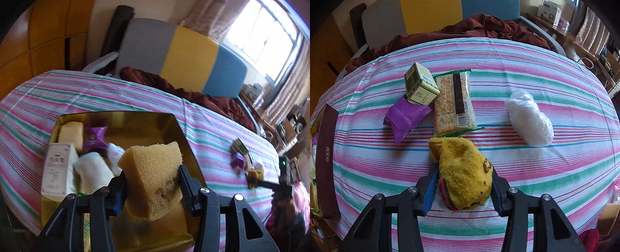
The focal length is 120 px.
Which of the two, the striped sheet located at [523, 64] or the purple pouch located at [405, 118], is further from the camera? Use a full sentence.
As for the striped sheet located at [523, 64] and the purple pouch located at [405, 118], the farther away is the striped sheet.
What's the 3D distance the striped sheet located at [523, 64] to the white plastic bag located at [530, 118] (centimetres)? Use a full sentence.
The direct distance between the striped sheet located at [523, 64] and the white plastic bag located at [530, 118] works out to 16 centimeters.
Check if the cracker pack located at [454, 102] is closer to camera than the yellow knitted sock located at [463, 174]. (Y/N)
N.
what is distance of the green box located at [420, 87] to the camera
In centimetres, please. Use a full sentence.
The z-distance from the camera to the green box located at [420, 87] is 12 centimeters.
